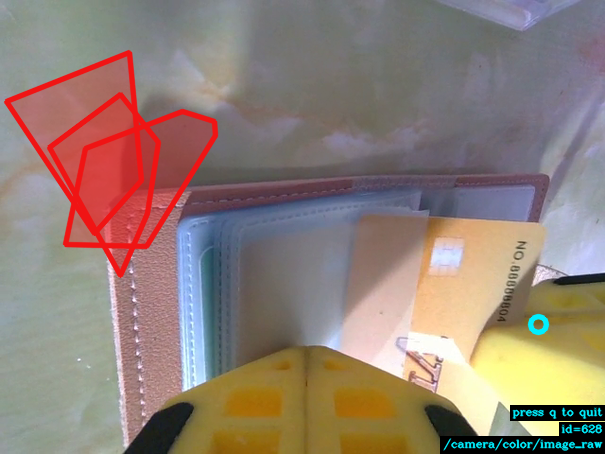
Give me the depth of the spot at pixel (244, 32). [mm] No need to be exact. 73
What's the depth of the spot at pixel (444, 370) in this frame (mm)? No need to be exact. 113
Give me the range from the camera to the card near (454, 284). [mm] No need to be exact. 102
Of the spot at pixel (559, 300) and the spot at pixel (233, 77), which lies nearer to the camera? spot at pixel (233, 77)
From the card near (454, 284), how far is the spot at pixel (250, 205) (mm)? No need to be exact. 62
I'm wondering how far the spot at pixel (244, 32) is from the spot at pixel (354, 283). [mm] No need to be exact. 63
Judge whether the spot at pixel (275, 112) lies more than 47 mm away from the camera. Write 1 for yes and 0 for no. 1
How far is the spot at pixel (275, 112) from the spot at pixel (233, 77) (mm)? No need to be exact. 12
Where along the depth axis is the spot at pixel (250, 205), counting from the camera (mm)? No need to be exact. 76
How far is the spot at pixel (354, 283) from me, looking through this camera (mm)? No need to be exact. 96
